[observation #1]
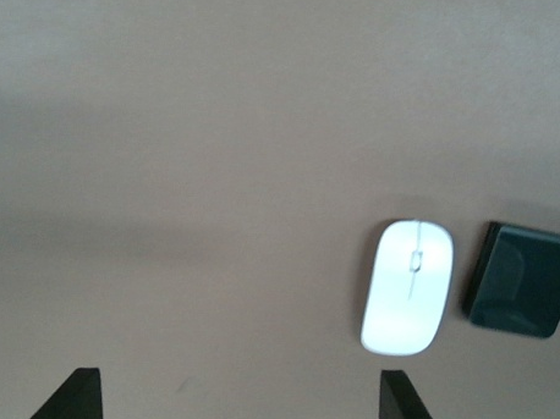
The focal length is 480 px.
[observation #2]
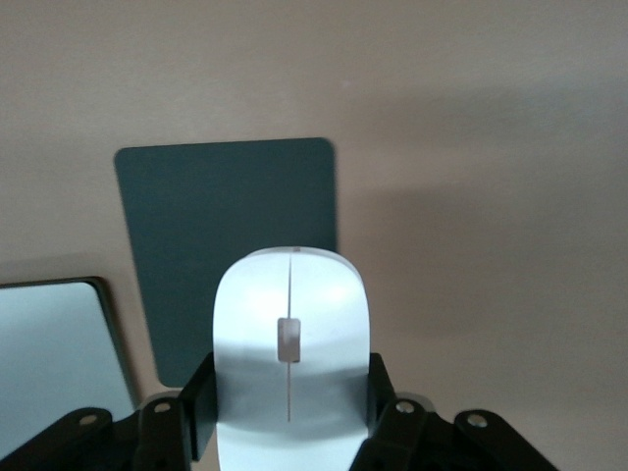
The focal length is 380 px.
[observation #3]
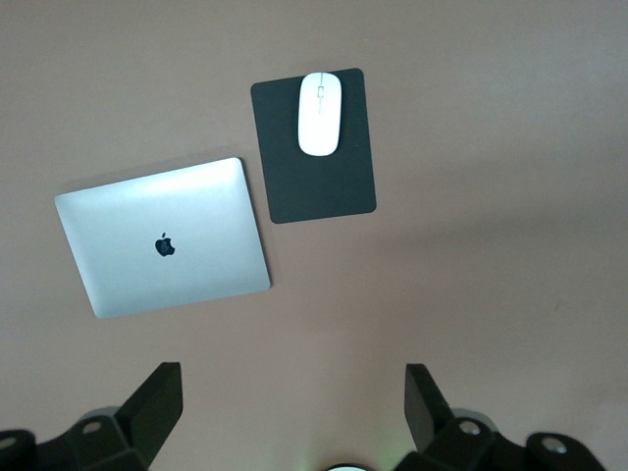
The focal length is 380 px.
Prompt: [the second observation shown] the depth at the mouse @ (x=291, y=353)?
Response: ~5.1 inches.

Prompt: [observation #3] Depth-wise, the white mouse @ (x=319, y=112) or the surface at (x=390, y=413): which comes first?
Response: The white mouse @ (x=319, y=112).

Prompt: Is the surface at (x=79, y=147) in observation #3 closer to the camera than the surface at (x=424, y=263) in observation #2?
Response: Nope.

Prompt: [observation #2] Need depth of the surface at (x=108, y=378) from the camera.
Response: ~12.7 inches.

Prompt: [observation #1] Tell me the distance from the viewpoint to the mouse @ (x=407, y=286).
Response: ~13.8 inches.

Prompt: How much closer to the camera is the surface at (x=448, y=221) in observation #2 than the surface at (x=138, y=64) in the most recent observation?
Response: 10.5 inches.

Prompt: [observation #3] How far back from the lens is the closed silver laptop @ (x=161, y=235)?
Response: ~23.4 inches.

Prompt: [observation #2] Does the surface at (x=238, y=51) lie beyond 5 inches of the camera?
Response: Yep.

